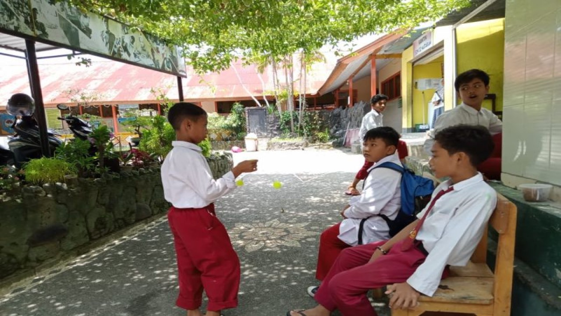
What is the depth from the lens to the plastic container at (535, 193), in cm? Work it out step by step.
Opposite edges: (518, 189), (552, 189)
Real span across the view ~ 20.0 cm
Span in the image = 552 - 518 = 34 px
Focal length ~ 310 px
Depth = focal length * real span / span in the image = 310 * 20.0 / 34 = 182.4 cm
